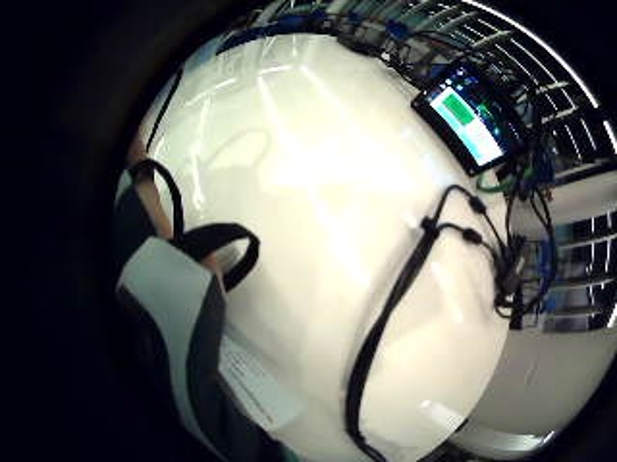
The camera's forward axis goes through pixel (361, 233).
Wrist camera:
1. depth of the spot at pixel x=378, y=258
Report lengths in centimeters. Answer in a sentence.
I'd say 10.2 centimeters.
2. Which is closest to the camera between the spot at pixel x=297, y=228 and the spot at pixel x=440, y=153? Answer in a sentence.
It looks like the spot at pixel x=297, y=228 is nearer.
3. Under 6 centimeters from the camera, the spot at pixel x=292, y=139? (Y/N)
N
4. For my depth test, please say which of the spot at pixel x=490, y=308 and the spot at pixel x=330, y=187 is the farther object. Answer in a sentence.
The spot at pixel x=490, y=308 is the more distant one.
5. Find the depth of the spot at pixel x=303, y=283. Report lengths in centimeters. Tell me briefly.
Approximately 8.0 centimeters.
